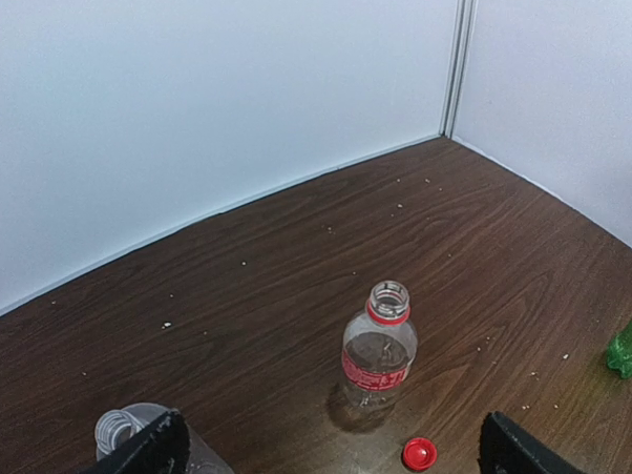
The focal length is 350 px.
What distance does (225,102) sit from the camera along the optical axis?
0.517 meters

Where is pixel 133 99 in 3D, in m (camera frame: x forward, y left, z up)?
(0.432, 0.259, 0.197)

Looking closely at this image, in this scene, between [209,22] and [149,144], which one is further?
[149,144]

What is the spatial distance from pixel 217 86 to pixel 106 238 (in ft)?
0.974

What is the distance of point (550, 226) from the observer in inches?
21.64

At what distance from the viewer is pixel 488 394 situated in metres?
0.325

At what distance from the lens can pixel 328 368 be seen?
363mm

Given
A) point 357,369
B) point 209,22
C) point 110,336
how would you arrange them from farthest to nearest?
1. point 209,22
2. point 110,336
3. point 357,369

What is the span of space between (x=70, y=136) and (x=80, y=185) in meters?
0.077

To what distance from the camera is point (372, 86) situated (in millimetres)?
664

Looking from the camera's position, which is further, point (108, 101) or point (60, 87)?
point (108, 101)

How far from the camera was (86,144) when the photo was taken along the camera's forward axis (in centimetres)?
42.0

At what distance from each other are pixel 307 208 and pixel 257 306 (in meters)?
0.215

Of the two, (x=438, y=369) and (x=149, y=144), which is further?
(x=149, y=144)

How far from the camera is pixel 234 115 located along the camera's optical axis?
538 millimetres

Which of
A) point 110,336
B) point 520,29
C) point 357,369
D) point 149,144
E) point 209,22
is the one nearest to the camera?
point 357,369

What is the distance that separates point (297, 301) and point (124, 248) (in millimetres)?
310

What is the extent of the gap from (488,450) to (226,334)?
1.178 ft

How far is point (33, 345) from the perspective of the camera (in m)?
0.371

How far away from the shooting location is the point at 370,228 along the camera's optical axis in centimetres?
54.5

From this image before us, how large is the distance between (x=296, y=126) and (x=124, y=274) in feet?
1.260

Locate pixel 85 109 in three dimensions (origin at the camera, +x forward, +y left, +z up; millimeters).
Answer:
(396, 318, 177)

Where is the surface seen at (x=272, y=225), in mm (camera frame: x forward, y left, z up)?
(555, 69, 18)
